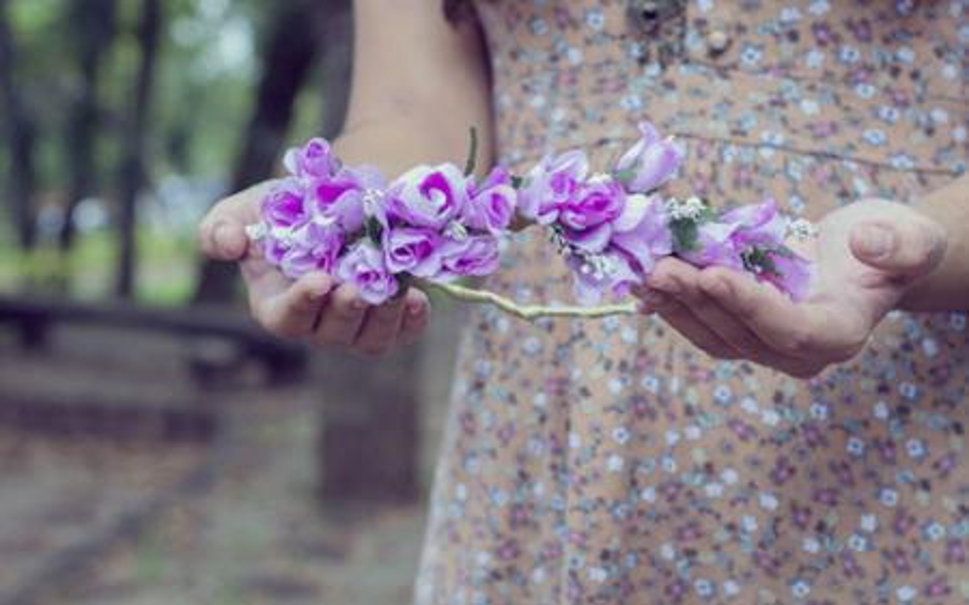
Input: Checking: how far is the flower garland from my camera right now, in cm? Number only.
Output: 70.3
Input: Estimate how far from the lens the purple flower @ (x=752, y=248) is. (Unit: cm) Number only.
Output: 70.1
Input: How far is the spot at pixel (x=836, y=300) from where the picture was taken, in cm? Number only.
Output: 69.5
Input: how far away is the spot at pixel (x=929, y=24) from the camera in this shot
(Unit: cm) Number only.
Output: 80.8
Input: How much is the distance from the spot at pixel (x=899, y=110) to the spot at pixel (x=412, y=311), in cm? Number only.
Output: 20.6
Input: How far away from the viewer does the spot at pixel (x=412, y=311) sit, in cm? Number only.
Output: 73.1
